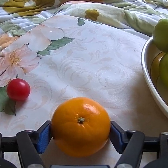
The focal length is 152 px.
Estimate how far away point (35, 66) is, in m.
0.23
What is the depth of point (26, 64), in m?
0.23
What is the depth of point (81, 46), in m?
0.24
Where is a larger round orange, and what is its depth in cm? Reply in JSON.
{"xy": [80, 126], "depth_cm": 10.8}
